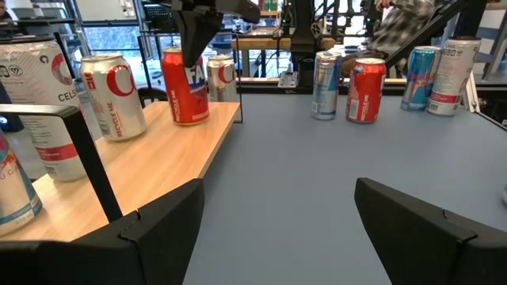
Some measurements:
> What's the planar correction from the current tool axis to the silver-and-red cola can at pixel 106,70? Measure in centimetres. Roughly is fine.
left 21 centimetres, then up 3 centimetres
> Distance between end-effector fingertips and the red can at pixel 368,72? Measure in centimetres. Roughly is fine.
about 45 centimetres
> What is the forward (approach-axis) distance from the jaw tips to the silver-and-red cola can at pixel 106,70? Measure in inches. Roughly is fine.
about 10 inches
